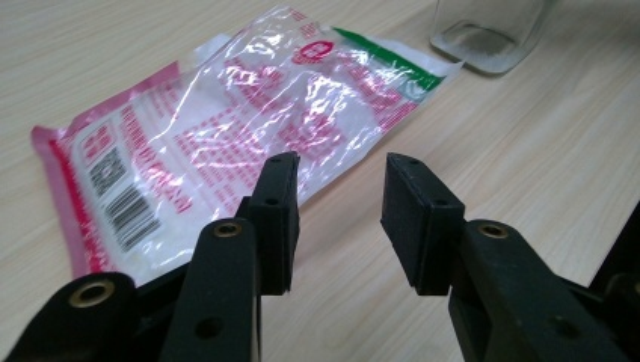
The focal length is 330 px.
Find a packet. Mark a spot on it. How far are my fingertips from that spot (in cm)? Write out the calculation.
Where the fingertips would meet: at (349, 186), depth ≈ 11.2 cm
Packet: at (301, 89), depth ≈ 19.0 cm
Ahead = object depth - fingertip depth = 19.0 - 11.2 = 7.8 cm
Right of the fingertips ≈ -2.1 cm
Down from the fingertips ≈ -5.5 cm
Total distance = √(ahead² + right² + down²) = √(7.8² + (-2.1)² + (-5.5)²) = 9.8 cm
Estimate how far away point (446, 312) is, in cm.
15.9
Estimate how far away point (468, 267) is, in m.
0.069
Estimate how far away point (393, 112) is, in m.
0.178
